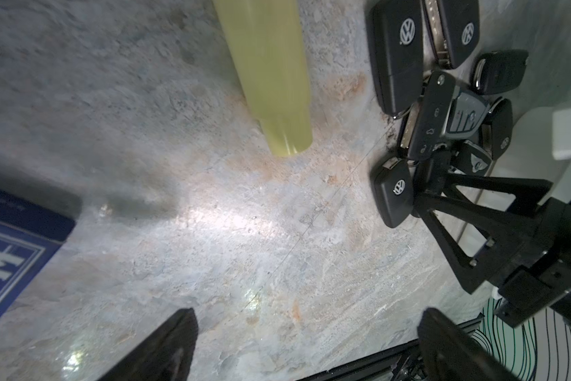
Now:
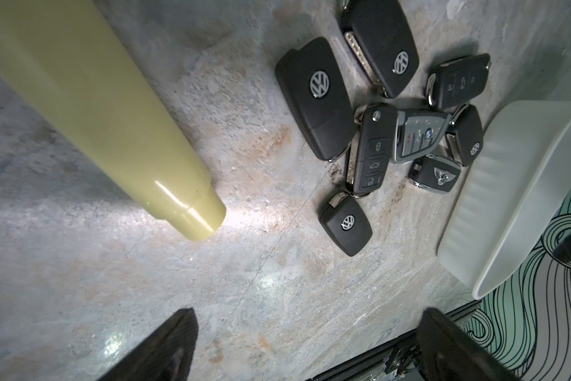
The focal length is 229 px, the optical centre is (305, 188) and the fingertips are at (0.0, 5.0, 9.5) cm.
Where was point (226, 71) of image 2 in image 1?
[330, 4]
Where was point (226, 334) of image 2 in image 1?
[267, 292]
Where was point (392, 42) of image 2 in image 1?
[466, 10]
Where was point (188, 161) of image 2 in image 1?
[301, 66]
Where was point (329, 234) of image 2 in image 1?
[378, 200]
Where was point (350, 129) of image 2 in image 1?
[418, 88]
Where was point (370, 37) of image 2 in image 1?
[450, 0]
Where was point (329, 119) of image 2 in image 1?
[407, 69]
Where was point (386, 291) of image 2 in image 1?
[407, 284]
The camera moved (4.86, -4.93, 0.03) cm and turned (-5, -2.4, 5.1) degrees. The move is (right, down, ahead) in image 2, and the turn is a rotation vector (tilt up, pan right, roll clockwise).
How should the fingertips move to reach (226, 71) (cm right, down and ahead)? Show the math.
Match in image 1: (330, 4)
Lens distortion: small
Corrected for the turn = (330, 4) rotated by (5, 2.4, -5.1) degrees = (323, -34)
Parallax in y = -34 - 71 = -105 px
Pixels from centre = -34 - 188 = -222 px
Depth = (focal length × move down - pixels from centre × move ahead) / parallax = (229 × (-4.93) - (-222) × 0.03) / (-105) = (-1128.97 - (-6.66)) / (-105) = -1122.31 / (-105) = 10.7 cm
Right of the camera ≈ -3.7 cm
Down from the camera ≈ -5.2 cm
From the fingertips = (right, down, depth) - fingertips = (-3.7, -5.2, 10.7) - (0.0, 5.0, 9.5) = (-3.7, -10.2, 1.2) cm
Would the fingertips close on that exact spot? no
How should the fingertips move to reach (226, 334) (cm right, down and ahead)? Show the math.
Match in image 1: (267, 292)
Lens distortion: small
Corrected for the turn = (267, 292) rotated by (5, 2.4, -5.1) degrees = (286, 271)
Parallax in y = 271 - 334 = -63 px
Pixels from centre = 271 - 188 = 83 px
Depth = (focal length × move down - pixels from centre × move ahead) / parallax = (229 × (-4.93) - 83 × 0.03) / (-63) = (-1128.97 - 2.49) / (-63) = -1131.46 / (-63) = 18.0 cm
Right of the camera ≈ -6.2 cm
Down from the camera ≈ 10.8 cm
From the fingertips = (right, down, depth) - fingertips = (-6.2, 10.8, 18.0) - (0.0, 5.0, 9.5) = (-6.2, 5.8, 8.5) cm
Would the fingertips close on that exact spot? no
